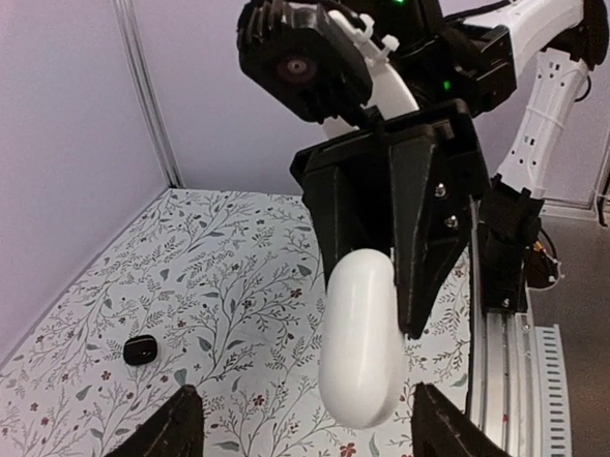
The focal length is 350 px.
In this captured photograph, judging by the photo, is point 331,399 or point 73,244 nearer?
point 331,399

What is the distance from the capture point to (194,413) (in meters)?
0.087

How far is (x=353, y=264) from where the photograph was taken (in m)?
0.127

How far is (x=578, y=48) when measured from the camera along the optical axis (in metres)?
0.298

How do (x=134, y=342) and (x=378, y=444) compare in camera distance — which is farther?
(x=134, y=342)

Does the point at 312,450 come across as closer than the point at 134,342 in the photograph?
Yes

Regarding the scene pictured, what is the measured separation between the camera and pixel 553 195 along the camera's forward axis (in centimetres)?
60.9

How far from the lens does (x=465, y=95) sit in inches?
8.82

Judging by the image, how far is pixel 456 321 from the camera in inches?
17.33

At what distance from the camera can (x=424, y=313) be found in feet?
0.421

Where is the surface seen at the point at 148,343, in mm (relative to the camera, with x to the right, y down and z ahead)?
(-221, 163, 448)

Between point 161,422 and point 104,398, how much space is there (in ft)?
1.475

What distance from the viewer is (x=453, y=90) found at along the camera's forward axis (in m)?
0.228

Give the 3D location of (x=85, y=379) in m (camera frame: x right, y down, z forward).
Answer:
(-0.324, 0.225, 0.421)

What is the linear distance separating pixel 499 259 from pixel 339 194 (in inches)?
16.09

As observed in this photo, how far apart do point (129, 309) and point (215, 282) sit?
156 mm

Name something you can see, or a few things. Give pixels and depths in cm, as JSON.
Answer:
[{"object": "case", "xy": [361, 338], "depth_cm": 10.9}]

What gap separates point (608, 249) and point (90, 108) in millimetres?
1062
